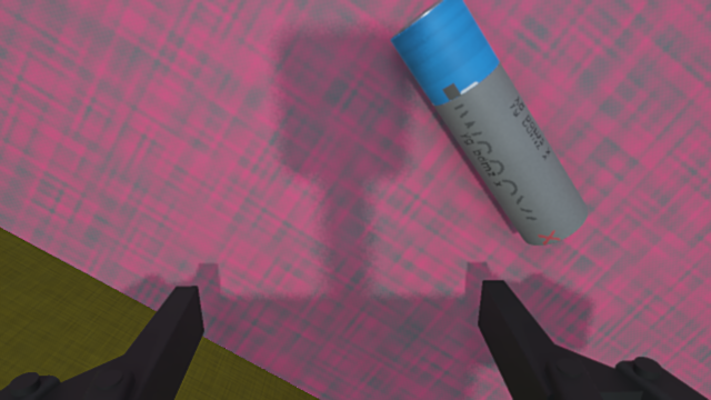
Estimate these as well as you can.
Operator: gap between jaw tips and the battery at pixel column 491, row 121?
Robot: 6.1 centimeters
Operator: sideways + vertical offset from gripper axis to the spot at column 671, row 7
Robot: Right by 8.3 centimeters and up by 7.5 centimeters
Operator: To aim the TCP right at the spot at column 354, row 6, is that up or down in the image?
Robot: Up
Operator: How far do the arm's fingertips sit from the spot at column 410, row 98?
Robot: 5.9 centimeters
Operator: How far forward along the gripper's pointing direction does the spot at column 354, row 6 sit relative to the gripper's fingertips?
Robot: 1.9 centimeters
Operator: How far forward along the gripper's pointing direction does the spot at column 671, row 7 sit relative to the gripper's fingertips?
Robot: 1.5 centimeters
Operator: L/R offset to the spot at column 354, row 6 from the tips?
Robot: Right by 0.4 centimeters
